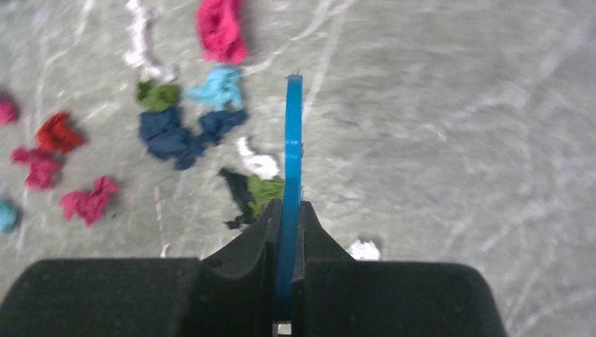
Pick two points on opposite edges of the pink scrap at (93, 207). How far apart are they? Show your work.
Physical size ≈ 3.9 cm
Edge pixels: (85, 191), (99, 219)
Size in the image = sqrt((99 - 85)^2 + (219 - 191)^2) = 31 px
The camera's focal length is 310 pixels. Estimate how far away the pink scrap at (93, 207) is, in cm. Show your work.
Distance from the camera = focal length * physical size / size in the image = 310 * 3.9 / 31 = 39.0 cm
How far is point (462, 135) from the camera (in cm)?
34.4
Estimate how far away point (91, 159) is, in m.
0.367
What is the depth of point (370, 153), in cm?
35.3
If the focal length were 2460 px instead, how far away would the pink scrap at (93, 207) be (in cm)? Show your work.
Distance from the camera = focal length * physical size / size in the image = 2460 * 3.9 / 31 = 309.5 cm
